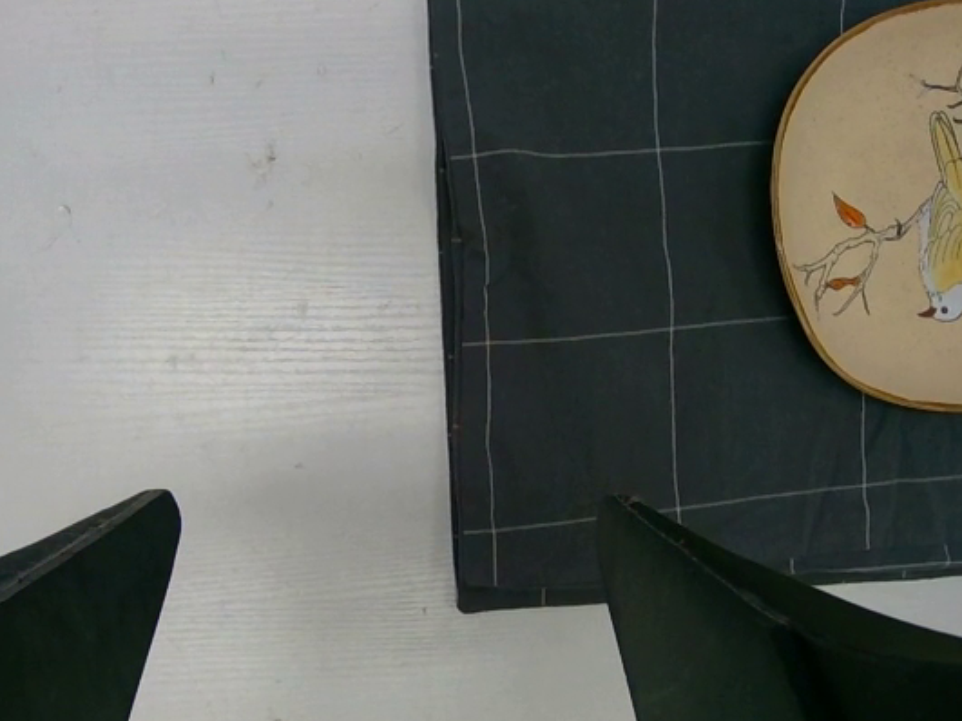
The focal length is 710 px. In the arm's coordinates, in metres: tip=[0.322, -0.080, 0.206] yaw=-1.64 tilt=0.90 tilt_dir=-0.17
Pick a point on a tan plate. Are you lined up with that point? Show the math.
Tan plate: pixel (885, 187)
Going straight down, the gripper lands at: (353, 464)
Offset right in the picture ≈ 0.261 m
Offset up in the picture ≈ 0.138 m
Picture right, in the arm's axes = (cos(yaw), sin(yaw)) = (cos(-1.64), sin(-1.64)) = (-0.069, -0.998)
Picture up, in the arm's axes = (-sin(yaw), cos(yaw)) = (0.998, -0.069)
Move = offset right · picture right + offset up · picture up = 0.261 · (-0.069, -0.998) + 0.138 · (0.998, -0.069) = (0.120, -0.270) m
Goal = tip + move = (0.322, -0.080) + (0.120, -0.270) = (0.442, -0.350) m
Length of the move = √(0.120² + (-0.270)²) = 0.295 m
Lined up (within 0.02 m)? 0.295 ≥ 0.02, so no
